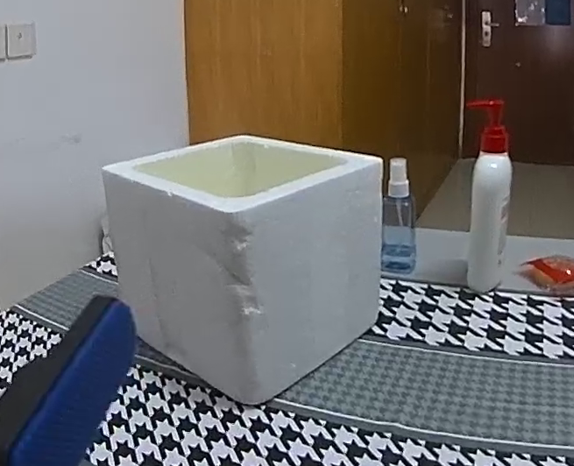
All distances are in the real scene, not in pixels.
Measure how far the spot at pixel x=556, y=214 and the spot at pixel x=503, y=78 are from each other. Round it.
1.4 m

Measure how far the small blue spray bottle @ x=399, y=217 and the white pump bottle @ x=491, y=200 are from each other. Round it.
0.1 m

Measure how far the spot at pixel x=549, y=187 and the spot at pixel x=328, y=41 are from each other. Round it.
2.3 m

Measure how far the spot at pixel x=350, y=403 and the spot at pixel x=510, y=63 are from each other. Round it.
3.8 m

